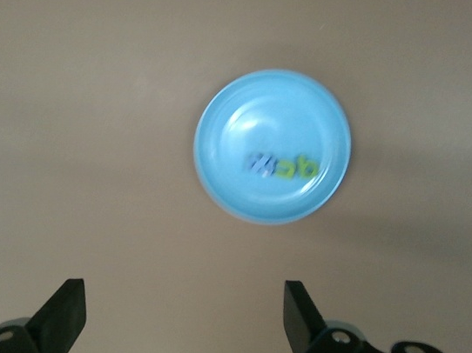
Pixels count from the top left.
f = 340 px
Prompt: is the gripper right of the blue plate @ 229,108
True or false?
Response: False.

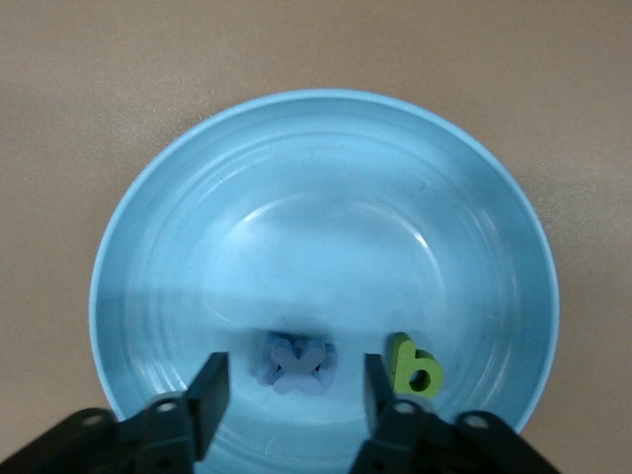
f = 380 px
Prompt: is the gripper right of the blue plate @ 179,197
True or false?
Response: True.

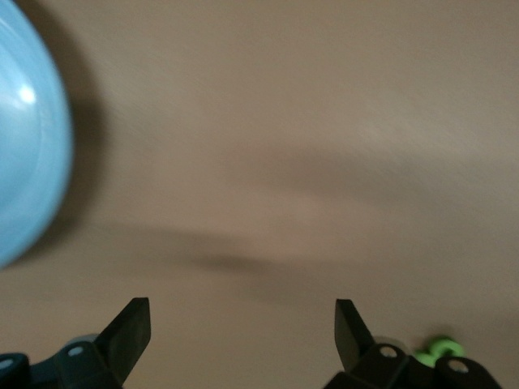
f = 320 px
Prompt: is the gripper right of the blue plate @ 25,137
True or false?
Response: True.

